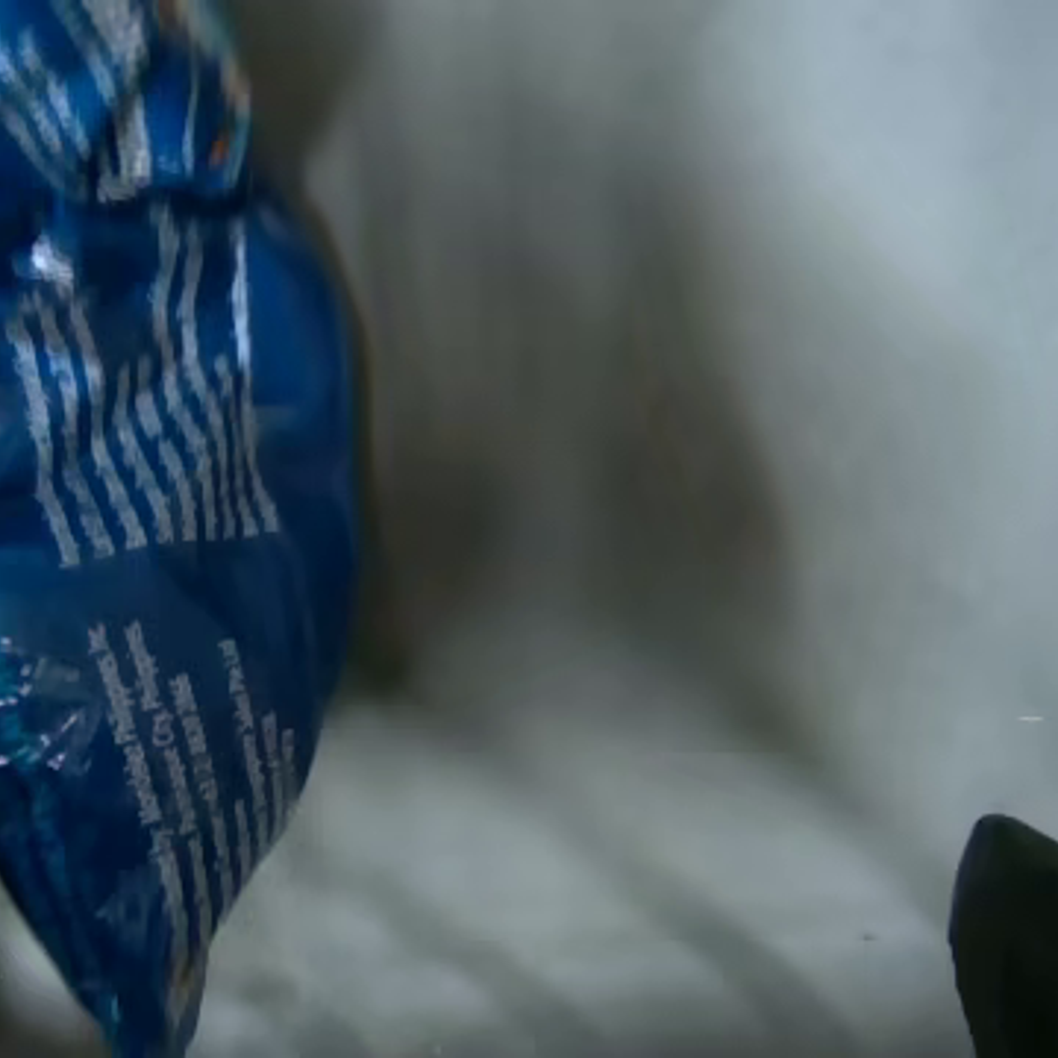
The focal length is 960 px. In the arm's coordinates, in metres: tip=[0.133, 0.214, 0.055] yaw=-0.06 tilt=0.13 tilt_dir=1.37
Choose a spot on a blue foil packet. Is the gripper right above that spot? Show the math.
Blue foil packet: pixel (72, 357)
Spot straight below the gripper: (432, 681)
Error right in the image ≈ -0.034 m
Error up in the image ≈ 0.049 m
Image right, in the arm's axes = (cos(yaw), sin(yaw)) = (cos(-0.06), sin(-0.06)) = (0.998, -0.060)
Image up, in the arm's axes = (-sin(yaw), cos(yaw)) = (0.060, 0.998)
Move = error right * image right + error up * image up = -0.034 * (0.998, -0.060) + 0.049 * (0.060, 0.998) = (-0.031, 0.051) m
New position = tip + move = (0.133, 0.214) + (-0.031, 0.051) = (0.102, 0.265) m
Distance to move = sqrt((-0.031)^2 + 0.051^2) = 0.060 m
Lined up (within 0.02 m)? 0.060 >= 0.02, so no
